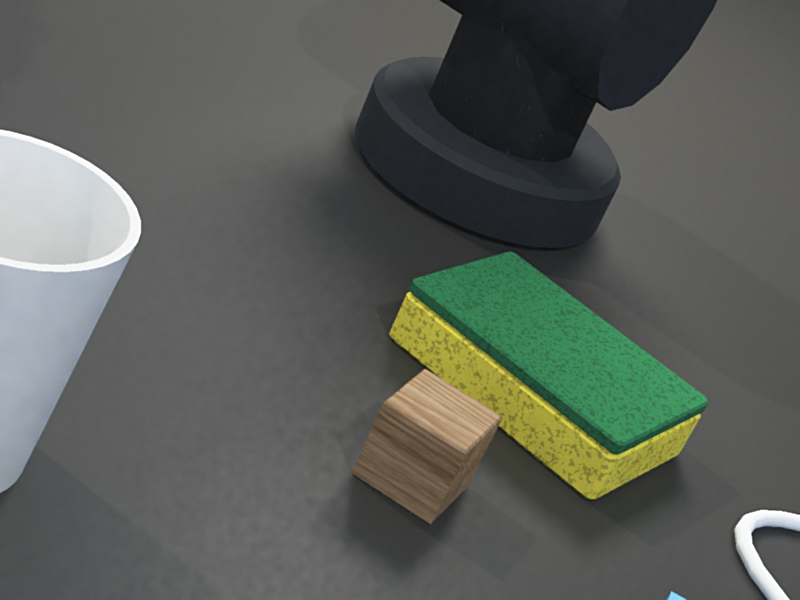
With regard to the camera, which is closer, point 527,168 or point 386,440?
point 386,440

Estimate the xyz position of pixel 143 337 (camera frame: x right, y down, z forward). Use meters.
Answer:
(-0.094, 0.014, 0.588)

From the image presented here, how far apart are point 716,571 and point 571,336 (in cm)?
11.0

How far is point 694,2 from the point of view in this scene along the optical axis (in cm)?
74.9

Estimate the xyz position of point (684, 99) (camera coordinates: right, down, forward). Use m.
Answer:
(0.184, -0.130, 1.037)

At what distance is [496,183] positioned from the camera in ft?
2.43

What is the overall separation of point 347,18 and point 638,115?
18.9cm

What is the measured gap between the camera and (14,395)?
458 mm

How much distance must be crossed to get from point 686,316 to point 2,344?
16.20 inches

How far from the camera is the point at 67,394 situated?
0.54 m

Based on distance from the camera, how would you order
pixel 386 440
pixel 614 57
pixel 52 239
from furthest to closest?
1. pixel 614 57
2. pixel 386 440
3. pixel 52 239

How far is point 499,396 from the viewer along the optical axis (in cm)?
62.1

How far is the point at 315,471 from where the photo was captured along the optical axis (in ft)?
1.83

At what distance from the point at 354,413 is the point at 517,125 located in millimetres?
214

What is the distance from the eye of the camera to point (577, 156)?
2.602 feet

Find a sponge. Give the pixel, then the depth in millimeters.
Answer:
[548, 371], 616 millimeters

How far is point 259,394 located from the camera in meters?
0.58

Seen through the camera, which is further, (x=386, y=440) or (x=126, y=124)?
(x=126, y=124)
